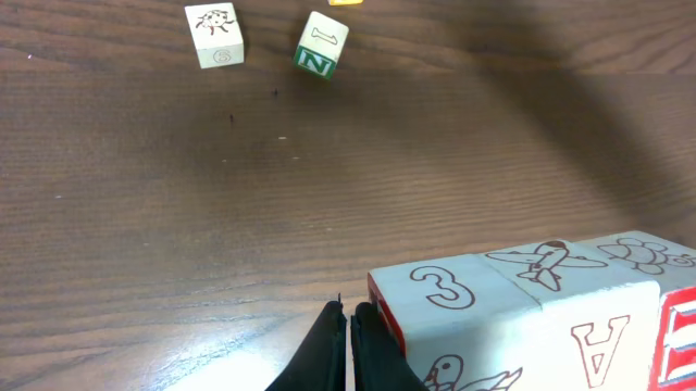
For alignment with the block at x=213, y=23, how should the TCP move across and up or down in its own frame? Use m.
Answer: The sideways and vertical offset from the gripper's axis to the block at x=213, y=23 is 0.089 m to the left and 0.073 m up.
